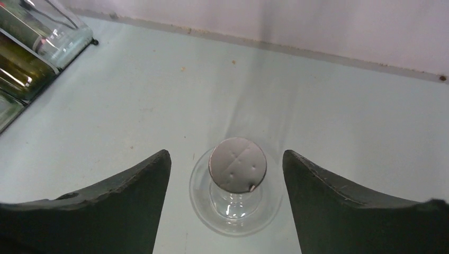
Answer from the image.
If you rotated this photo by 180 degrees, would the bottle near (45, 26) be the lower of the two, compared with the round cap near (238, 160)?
yes
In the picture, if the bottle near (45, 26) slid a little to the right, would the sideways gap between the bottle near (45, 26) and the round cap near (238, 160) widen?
no
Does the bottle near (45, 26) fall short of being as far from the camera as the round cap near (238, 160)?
no
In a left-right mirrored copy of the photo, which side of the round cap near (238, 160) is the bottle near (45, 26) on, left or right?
right
